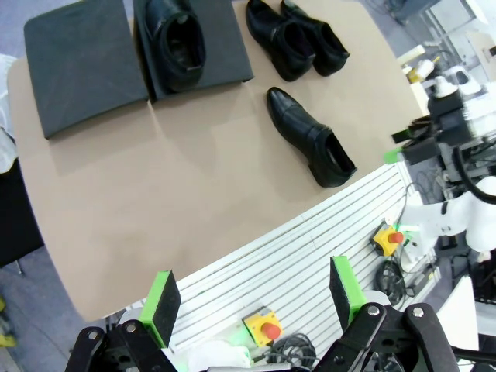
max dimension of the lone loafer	269mm.
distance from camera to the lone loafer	581mm.
